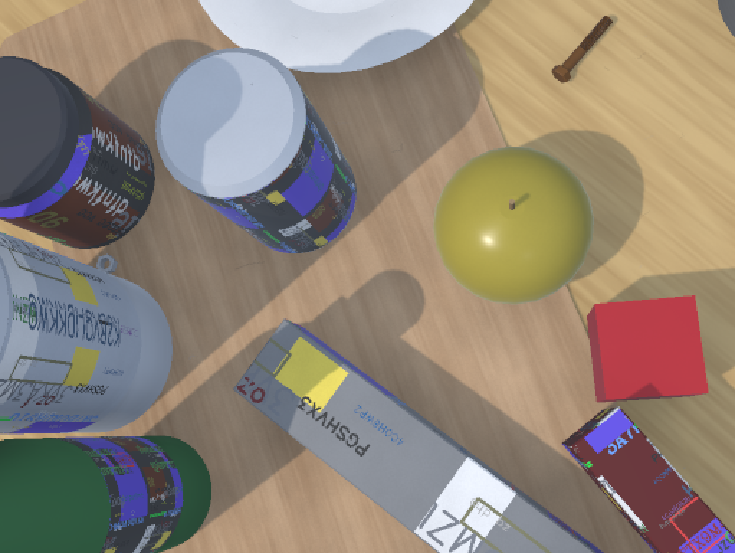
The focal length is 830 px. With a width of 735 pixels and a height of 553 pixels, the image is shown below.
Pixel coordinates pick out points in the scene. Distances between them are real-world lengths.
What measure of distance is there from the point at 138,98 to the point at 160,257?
0.098m

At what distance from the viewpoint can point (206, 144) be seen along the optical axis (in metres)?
0.343

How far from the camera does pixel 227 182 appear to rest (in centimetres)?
33.9

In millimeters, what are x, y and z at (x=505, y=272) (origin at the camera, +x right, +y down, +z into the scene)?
(62, -2, 376)

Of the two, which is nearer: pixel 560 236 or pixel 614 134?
pixel 560 236

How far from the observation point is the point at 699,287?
42.0cm

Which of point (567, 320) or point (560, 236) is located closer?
point (560, 236)

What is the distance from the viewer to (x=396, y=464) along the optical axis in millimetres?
388

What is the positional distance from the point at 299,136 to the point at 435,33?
0.480 feet

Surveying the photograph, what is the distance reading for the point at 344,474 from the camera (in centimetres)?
39.2

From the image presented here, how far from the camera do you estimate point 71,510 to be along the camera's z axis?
30.4 centimetres

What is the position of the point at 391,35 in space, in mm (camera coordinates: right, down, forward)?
(13, -132, 456)

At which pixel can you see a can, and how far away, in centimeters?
(256, 150), 33.9 centimeters

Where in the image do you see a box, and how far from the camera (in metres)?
[666, 511], 0.336 metres

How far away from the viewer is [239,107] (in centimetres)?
34.4

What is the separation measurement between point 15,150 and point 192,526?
8.06 inches

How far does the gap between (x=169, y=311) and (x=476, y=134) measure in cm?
19.6

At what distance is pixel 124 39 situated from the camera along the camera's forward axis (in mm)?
499

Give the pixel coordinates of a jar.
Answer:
[40, 153]
